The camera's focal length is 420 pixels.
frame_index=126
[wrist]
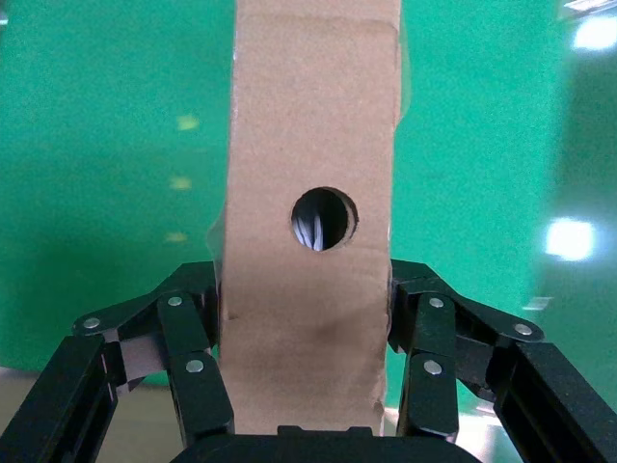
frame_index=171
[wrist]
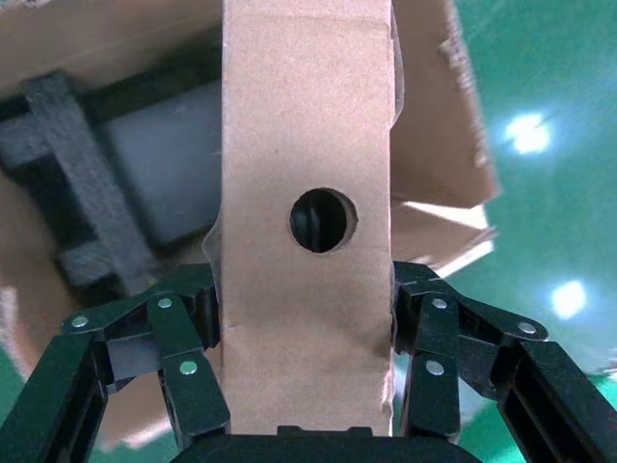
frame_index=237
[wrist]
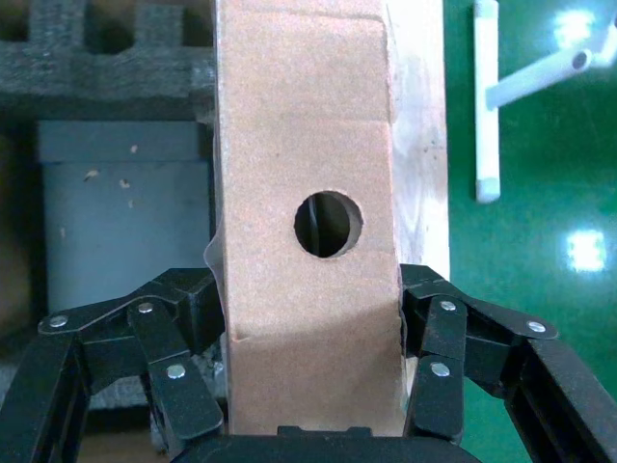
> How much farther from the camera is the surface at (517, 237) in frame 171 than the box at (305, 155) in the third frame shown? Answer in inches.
20.8 in
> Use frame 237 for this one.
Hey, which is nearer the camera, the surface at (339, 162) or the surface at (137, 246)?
the surface at (339, 162)
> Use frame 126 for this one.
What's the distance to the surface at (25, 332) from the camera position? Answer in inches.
approximately 14.5 in
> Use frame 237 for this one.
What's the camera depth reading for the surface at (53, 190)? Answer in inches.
approximately 16.0 in
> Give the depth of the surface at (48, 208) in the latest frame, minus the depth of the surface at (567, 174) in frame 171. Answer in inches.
-9.7 in
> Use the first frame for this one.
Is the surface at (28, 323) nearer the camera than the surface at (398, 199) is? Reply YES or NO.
YES
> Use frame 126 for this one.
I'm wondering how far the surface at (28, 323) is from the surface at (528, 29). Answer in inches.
approximately 23.8 in
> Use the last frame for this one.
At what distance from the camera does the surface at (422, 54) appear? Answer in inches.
approximately 17.2 in
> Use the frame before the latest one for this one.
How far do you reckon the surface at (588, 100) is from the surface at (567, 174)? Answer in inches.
approximately 4.3 in
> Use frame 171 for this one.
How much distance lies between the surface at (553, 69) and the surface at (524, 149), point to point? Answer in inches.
approximately 4.6 in
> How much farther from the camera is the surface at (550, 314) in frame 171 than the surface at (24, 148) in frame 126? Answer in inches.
12.7 in
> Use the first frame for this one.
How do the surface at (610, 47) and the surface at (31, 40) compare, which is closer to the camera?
the surface at (31, 40)
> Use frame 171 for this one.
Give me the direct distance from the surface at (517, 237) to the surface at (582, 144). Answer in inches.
approximately 6.7 in
